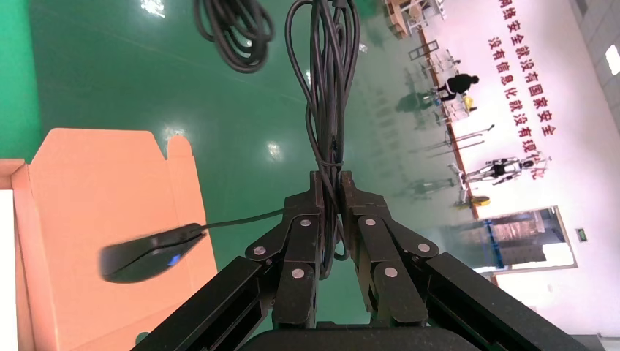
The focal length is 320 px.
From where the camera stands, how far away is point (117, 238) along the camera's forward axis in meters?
0.430

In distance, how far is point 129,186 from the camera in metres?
0.456

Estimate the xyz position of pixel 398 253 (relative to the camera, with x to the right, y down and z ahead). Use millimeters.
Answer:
(28, 24, 103)

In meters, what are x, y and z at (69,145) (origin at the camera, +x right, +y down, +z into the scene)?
(-0.318, -0.044, 0.415)

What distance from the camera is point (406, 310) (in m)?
0.075

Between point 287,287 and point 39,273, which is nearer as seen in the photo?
point 287,287

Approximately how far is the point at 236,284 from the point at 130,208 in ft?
1.427

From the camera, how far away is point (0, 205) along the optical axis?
37.7 centimetres

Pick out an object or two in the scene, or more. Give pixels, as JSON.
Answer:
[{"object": "cord", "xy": [325, 88]}]

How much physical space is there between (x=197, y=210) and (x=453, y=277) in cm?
50.7

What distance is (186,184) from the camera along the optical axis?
1.736ft

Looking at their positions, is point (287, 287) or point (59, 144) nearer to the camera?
point (287, 287)

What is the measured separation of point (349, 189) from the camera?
139 millimetres

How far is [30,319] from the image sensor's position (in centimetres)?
38.6

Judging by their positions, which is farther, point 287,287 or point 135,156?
point 135,156

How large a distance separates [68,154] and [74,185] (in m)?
0.042

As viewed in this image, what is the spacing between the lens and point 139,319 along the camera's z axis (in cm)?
43.3

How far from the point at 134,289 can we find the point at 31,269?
4.63 inches
